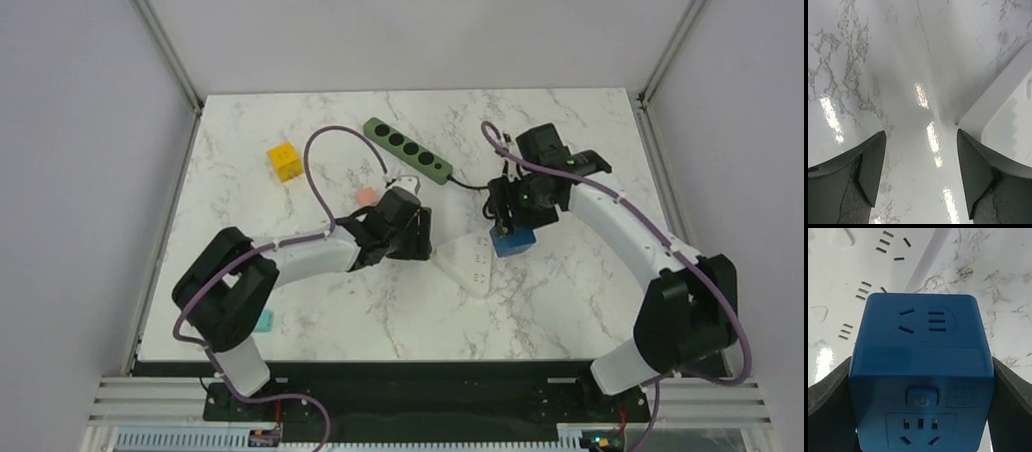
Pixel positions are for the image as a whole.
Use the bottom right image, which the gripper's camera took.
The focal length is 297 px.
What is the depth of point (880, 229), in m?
0.203
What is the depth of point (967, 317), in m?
0.142
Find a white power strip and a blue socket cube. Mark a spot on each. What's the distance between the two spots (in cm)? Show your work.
White power strip: pixel (837, 269), depth ≈ 21.8 cm
Blue socket cube: pixel (922, 368), depth ≈ 11.8 cm
Difference across the image ≈ 8.6 cm
Depth difference = 21.8 - 11.8 = 10.0 cm
Straight-line distance = √(difference across the image² + depth difference²) = √(8.6² + 10.0²) = 13.2 cm
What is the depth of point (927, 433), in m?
0.136
